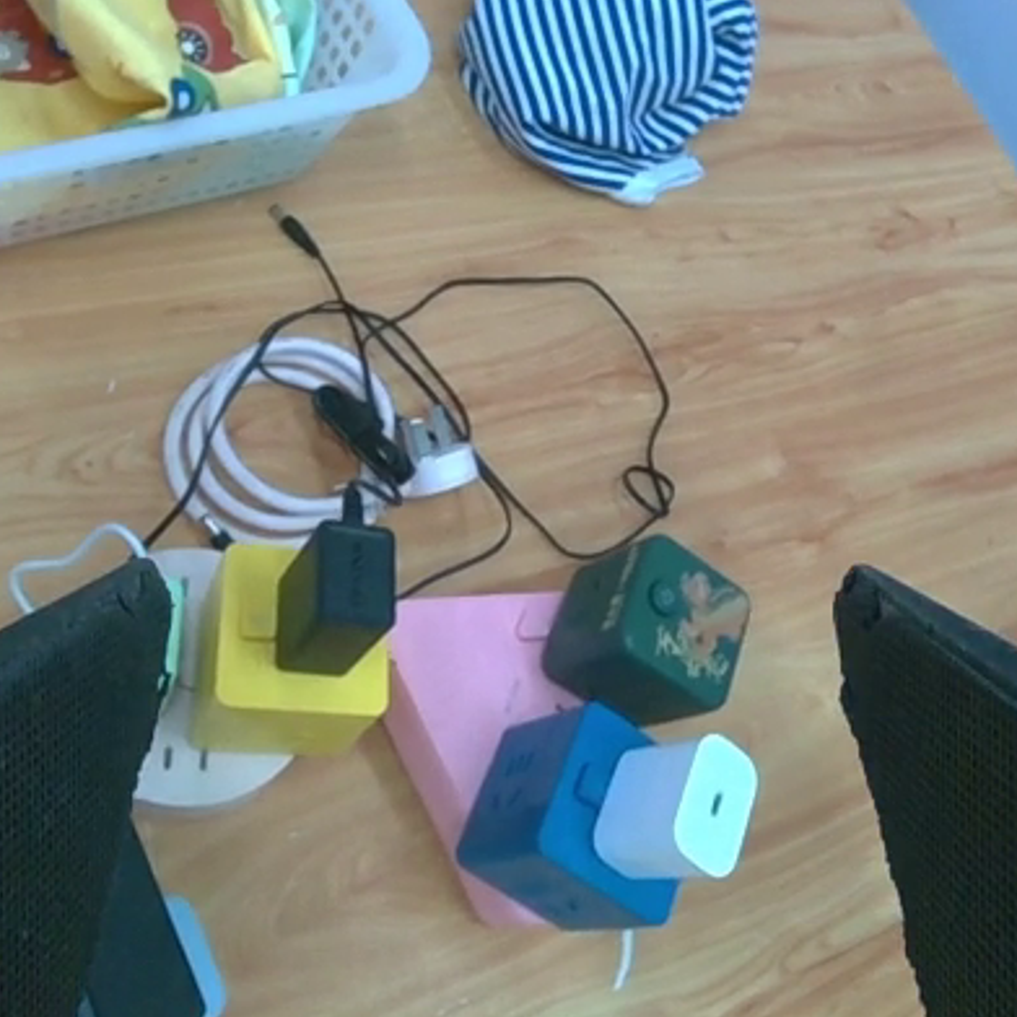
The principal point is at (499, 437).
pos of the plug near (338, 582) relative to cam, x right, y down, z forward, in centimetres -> -5.0, 4.5, 34.5
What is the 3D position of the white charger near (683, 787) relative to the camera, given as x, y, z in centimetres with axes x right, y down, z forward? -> 5.8, 11.2, 35.6
